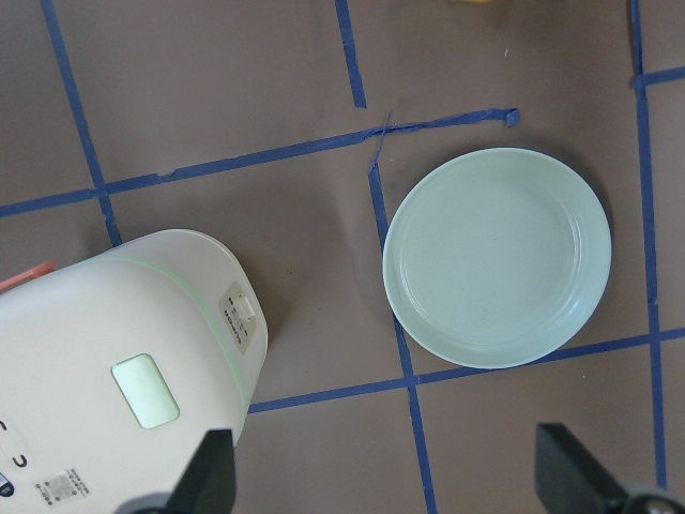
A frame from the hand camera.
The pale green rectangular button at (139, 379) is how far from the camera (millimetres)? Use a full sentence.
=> Along the camera's viewing axis, the pale green rectangular button at (139, 379) is 288 mm out.
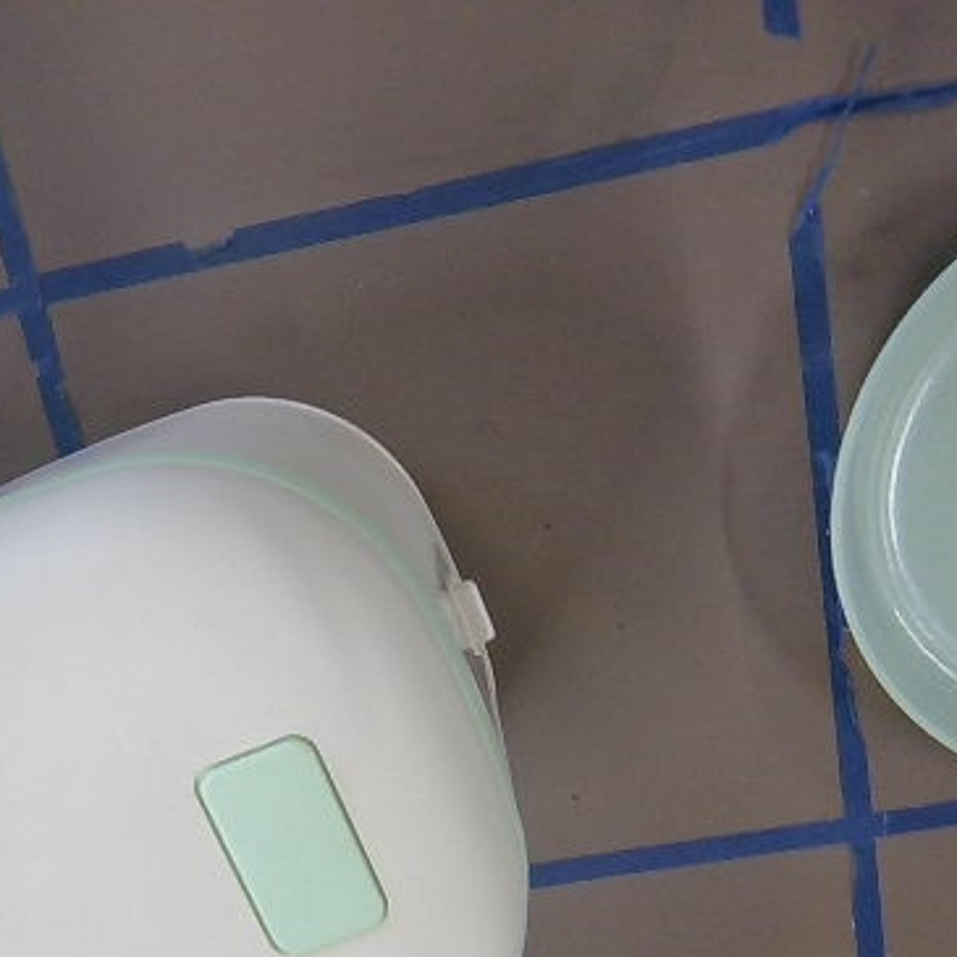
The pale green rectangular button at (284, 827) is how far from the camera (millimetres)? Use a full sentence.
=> Along the camera's viewing axis, the pale green rectangular button at (284, 827) is 240 mm out.
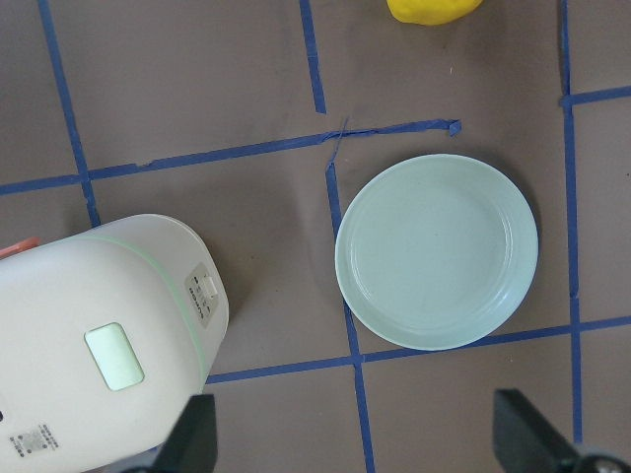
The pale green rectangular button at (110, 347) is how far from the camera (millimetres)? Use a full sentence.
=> Along the camera's viewing axis, the pale green rectangular button at (110, 347) is 297 mm out.
